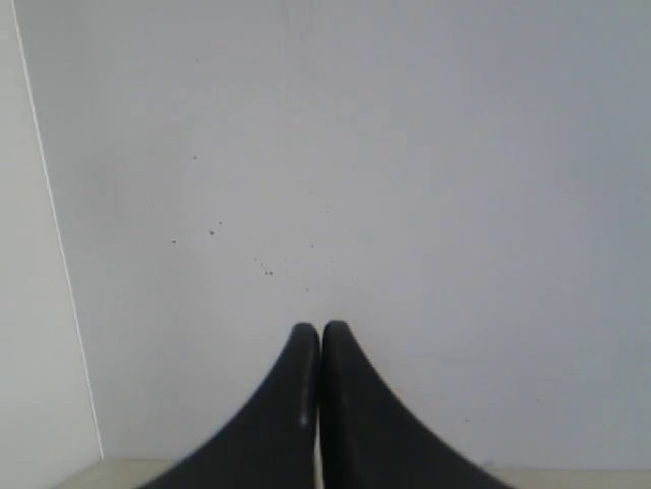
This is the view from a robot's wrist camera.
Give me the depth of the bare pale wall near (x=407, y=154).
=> 59.5 cm
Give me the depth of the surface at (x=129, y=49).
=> 65.7 cm
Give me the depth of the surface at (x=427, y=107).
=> 58.1 cm
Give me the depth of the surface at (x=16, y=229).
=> 65.6 cm
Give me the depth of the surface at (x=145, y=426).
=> 72.8 cm
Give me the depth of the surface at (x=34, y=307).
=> 66.6 cm
